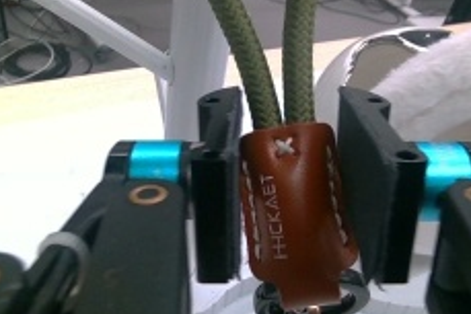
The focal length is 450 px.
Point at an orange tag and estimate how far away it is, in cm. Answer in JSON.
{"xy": [297, 230], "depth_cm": 9.0}
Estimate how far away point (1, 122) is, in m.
0.310
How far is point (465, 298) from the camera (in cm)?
7.1
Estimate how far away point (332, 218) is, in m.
0.092
